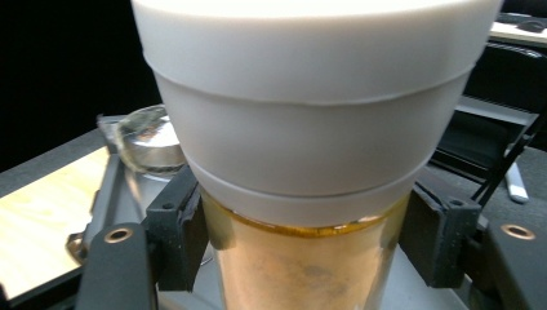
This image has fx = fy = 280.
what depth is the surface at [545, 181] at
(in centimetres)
189.0 centimetres
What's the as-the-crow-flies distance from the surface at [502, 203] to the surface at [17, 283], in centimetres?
217.2 centimetres
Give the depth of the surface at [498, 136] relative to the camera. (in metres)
1.382 metres
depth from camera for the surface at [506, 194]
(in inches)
69.3 inches
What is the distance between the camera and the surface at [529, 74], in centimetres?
78.3 centimetres
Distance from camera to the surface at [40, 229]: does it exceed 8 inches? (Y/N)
Y
